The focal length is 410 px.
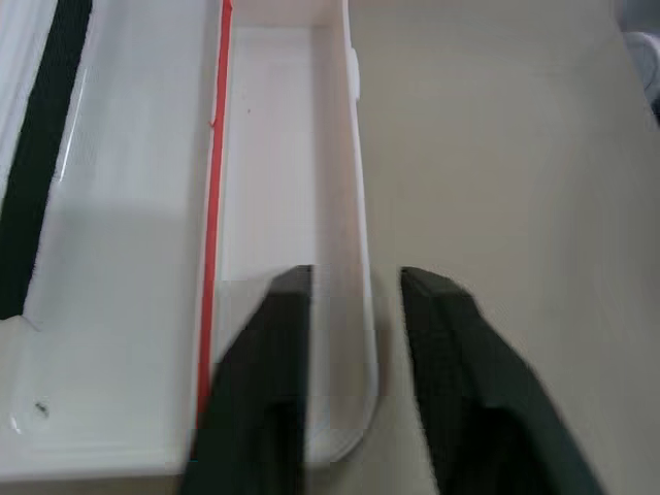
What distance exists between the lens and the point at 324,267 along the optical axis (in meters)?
0.108

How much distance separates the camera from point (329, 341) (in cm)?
9.4

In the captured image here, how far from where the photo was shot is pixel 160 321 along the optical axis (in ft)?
0.335

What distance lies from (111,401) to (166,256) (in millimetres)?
38

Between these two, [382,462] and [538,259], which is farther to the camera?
[538,259]

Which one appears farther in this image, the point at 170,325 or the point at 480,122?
the point at 480,122

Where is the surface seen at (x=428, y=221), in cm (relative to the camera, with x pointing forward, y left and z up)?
(11.7, -2.9, 0.8)

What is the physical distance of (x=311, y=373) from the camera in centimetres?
9.1

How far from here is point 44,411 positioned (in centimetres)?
9.4

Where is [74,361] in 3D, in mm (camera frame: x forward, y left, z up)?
(98, 62, -27)

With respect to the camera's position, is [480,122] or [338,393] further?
[480,122]

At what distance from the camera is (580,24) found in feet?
0.488

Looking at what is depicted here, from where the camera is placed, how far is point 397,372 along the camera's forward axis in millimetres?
99

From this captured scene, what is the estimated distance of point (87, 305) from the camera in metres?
0.103

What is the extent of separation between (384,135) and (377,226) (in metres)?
0.031

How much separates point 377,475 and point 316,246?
5.7cm

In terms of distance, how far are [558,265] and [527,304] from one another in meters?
0.016

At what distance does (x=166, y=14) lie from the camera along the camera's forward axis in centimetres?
13.6

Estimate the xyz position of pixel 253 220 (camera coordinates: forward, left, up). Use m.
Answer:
(0.114, 0.021, 0.008)
